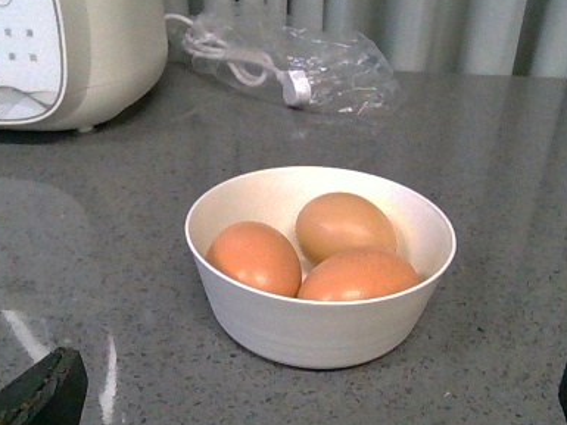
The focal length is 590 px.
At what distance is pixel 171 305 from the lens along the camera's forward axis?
0.923 ft

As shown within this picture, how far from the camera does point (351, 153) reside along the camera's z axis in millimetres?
460

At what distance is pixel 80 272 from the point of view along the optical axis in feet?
0.994

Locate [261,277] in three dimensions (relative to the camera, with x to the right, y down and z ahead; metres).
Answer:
(-0.009, 0.027, 0.243)

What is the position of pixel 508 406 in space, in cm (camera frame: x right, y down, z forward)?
(8.9, 7.7, 23.2)

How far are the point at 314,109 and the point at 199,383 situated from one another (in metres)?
0.348

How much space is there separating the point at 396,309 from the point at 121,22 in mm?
325

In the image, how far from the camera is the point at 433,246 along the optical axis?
10.53 inches

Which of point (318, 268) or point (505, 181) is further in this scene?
point (505, 181)

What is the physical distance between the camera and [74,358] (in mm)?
94

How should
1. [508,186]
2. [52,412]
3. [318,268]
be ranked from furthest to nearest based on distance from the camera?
[508,186]
[318,268]
[52,412]

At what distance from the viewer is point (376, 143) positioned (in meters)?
0.481

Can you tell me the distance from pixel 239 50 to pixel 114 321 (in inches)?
15.76

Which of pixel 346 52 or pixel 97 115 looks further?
pixel 346 52

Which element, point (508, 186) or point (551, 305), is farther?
point (508, 186)

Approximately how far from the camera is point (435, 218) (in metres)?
0.273

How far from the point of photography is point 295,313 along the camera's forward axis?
0.713 ft

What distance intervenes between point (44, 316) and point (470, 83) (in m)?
0.523

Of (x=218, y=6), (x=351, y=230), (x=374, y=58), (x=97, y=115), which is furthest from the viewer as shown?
(x=218, y=6)

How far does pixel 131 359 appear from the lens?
24.7 cm

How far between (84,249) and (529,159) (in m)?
0.335

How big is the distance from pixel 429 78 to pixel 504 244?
1.153 feet

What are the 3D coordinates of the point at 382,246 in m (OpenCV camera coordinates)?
(0.046, 0.016, 0.274)
